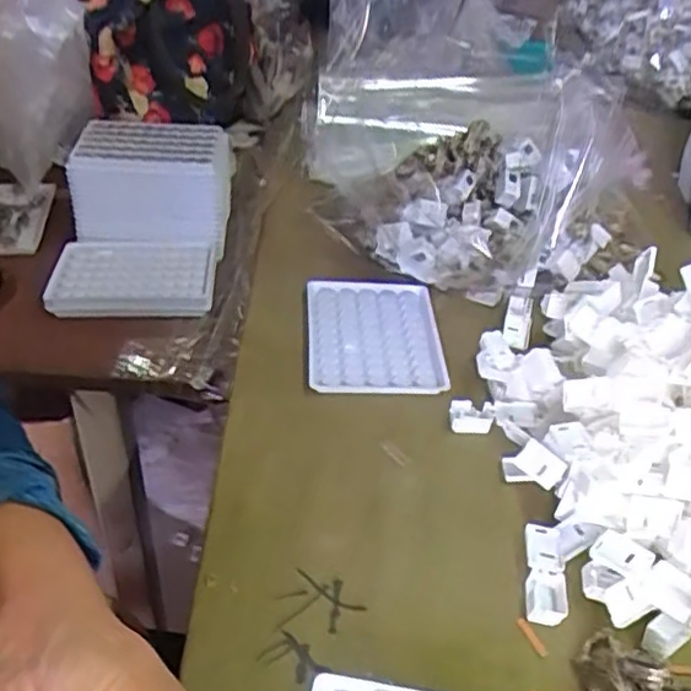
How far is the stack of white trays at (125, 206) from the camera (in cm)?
65.1
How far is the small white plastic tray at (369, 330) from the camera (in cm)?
53.5
